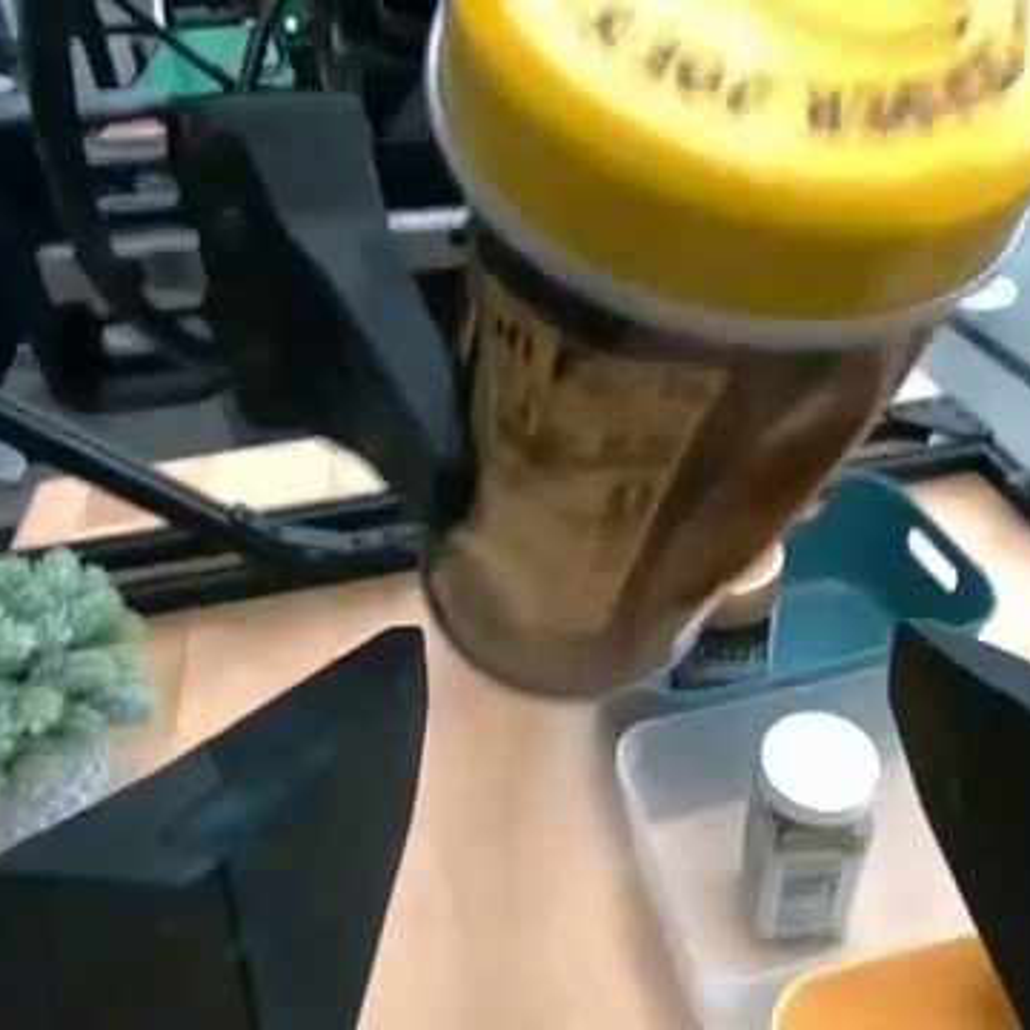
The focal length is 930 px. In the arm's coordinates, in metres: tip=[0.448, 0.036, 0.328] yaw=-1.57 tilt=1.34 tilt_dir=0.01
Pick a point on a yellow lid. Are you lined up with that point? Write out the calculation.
Yellow lid: at (753, 130)
Spot straight below the gripper: (652, 676)
Error right in the picture: about 0.006 m
Error up in the picture: about -0.018 m, ignoring height (the point only appears above the landing spot because of the viewpoint)
Picture right, in the arm's axes = (cos(yaw), sin(yaw)) = (cos(-1.57), sin(-1.57)) = (0.001, -1.000)
Picture up, in the arm's axes = (-sin(yaw), cos(yaw)) = (1.000, 0.001)
Move = error right * picture right + error up * picture up = 0.006 * (0.001, -1.000) + (-0.018) * (1.000, 0.001) = (-0.018, -0.006) m
Goal = tip + move = (0.448, 0.036) + (-0.018, -0.006) = (0.430, 0.030) m
Length of the move = sqrt((-0.018)^2 + (-0.006)^2) = 0.019 m
Lined up (within 0.02 m)? 0.019 < 0.02, so yes
